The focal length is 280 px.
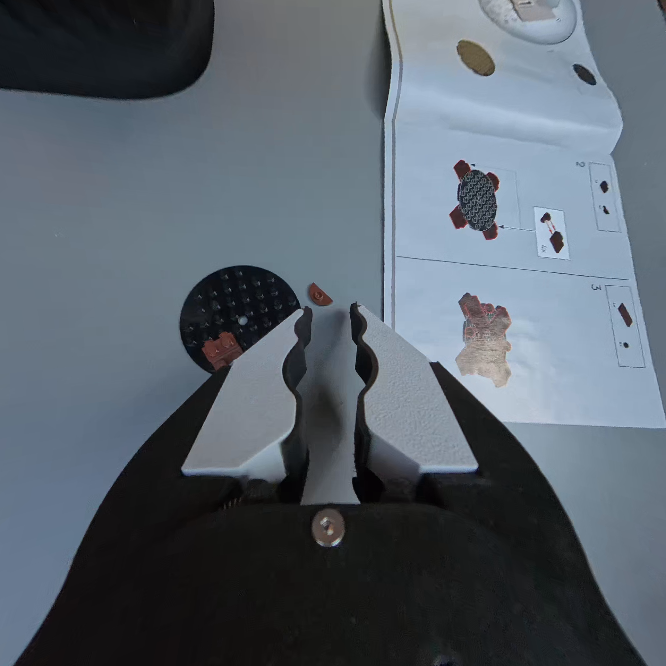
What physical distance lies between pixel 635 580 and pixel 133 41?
0.411m

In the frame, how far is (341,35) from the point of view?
203 millimetres

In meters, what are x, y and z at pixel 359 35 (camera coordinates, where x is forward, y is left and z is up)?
(0.205, -0.020, 0.219)

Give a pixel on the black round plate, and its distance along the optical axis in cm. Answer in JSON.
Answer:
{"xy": [239, 317], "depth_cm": 15.2}

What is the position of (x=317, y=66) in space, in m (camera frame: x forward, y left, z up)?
(0.195, 0.011, 0.186)

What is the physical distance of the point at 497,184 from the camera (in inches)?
7.59

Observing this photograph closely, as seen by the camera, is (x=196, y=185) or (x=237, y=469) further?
(x=196, y=185)

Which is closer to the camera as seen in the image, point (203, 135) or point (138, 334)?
point (138, 334)

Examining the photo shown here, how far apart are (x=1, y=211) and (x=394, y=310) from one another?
0.220 m

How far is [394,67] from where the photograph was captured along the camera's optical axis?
18.0 centimetres

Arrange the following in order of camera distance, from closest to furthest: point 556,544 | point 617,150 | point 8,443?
point 556,544
point 8,443
point 617,150

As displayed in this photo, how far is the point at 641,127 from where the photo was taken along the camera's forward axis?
221 mm

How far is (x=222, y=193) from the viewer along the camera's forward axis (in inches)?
6.59

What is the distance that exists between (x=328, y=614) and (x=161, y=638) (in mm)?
23

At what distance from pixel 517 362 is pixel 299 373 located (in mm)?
138

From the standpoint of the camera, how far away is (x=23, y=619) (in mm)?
118

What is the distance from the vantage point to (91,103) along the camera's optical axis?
16.8cm

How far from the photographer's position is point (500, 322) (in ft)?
0.567
